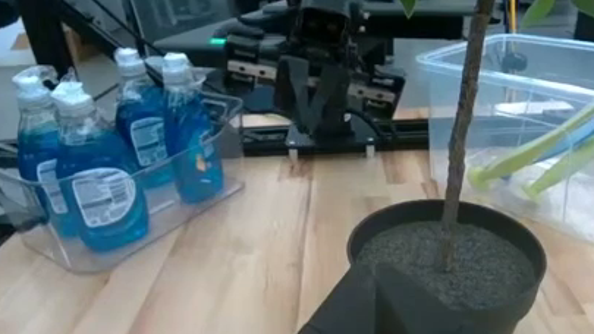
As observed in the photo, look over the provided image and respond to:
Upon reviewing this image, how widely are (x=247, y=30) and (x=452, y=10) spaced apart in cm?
51.5

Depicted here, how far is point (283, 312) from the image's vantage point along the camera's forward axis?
39.1 cm

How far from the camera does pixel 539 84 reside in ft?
1.35

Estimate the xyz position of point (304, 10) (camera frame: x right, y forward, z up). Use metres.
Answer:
(0.008, 0.456, 0.145)

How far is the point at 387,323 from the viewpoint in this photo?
8.0 cm

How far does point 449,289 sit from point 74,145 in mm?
362

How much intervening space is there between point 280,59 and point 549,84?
0.25m

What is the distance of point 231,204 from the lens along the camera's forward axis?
57.1 centimetres

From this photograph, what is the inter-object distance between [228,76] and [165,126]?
0.12m

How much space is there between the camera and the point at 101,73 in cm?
66.0

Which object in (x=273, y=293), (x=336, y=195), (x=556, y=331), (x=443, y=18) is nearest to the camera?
(x=556, y=331)

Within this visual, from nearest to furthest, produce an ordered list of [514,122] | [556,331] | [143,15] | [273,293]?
[556,331], [273,293], [514,122], [143,15]

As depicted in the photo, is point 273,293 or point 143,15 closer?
point 273,293

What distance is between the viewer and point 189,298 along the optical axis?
16.59 inches

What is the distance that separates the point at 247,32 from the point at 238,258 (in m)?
0.83

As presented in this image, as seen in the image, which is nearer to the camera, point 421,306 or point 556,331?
point 421,306

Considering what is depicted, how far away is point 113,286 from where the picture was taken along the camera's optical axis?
0.45m

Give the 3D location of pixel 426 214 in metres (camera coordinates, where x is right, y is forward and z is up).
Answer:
(0.095, 0.342, -0.035)

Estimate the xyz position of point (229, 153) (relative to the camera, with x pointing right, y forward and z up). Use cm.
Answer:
(-8.2, 59.5, 1.6)

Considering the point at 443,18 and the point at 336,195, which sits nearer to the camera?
the point at 336,195

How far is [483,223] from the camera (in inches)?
12.82

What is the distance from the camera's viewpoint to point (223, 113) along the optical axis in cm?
58.0
